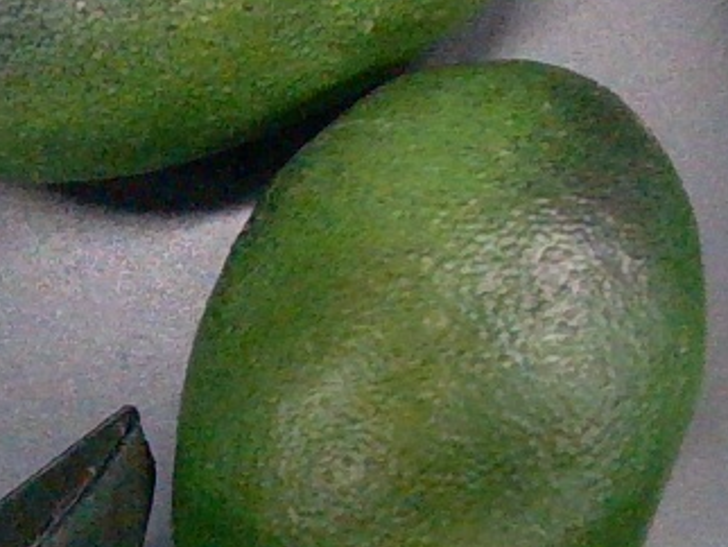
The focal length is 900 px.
move to the avocado in tool frame (millimetres):
left 7, up 10 and back 10
